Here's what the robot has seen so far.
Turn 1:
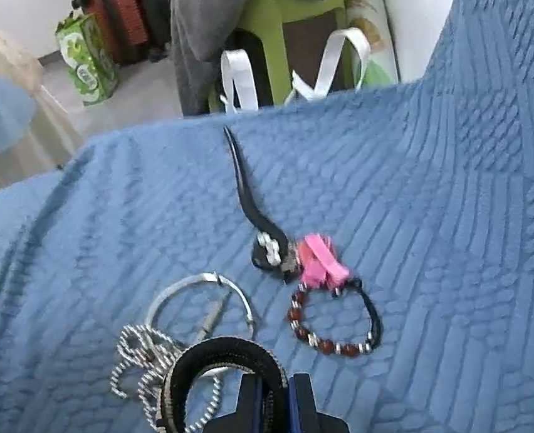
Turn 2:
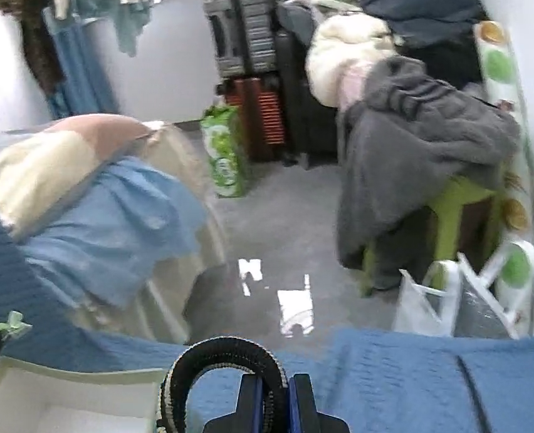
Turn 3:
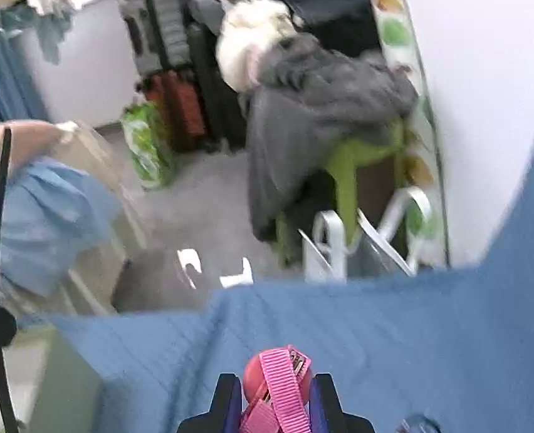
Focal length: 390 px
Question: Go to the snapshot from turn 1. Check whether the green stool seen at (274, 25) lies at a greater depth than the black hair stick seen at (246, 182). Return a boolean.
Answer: true

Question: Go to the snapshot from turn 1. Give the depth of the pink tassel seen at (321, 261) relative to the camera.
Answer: 221 mm

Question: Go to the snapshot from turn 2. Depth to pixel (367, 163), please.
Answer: 794 mm

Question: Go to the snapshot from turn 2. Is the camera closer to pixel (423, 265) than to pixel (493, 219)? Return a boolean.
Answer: false

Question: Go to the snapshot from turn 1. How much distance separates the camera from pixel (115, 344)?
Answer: 210 mm

